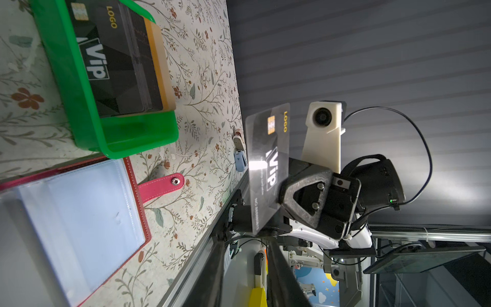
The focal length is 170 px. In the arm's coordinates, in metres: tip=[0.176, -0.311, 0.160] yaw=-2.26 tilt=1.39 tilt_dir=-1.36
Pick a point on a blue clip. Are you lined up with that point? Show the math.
Blue clip: pixel (240, 160)
Spot straight below the gripper: (67, 250)
Gap right in the picture: about 0.371 m
Gap up in the picture: about 0.206 m
Picture right, in the arm's axes = (cos(yaw), sin(yaw)) = (cos(-2.26), sin(-2.26)) = (-0.636, -0.772)
Picture up, in the arm's axes = (-sin(yaw), cos(yaw)) = (0.772, -0.636)
Move = gap right * picture right + gap up * picture up = 0.371 * (-0.636, -0.772) + 0.206 * (0.772, -0.636) = (-0.077, -0.417) m
Target = tip + move = (0.176, -0.311) + (-0.077, -0.417) = (0.099, -0.728) m
Length of the move = sqrt((-0.077)^2 + (-0.417)^2) = 0.424 m
Lined up (within 0.02 m)? 0.424 >= 0.02, so no
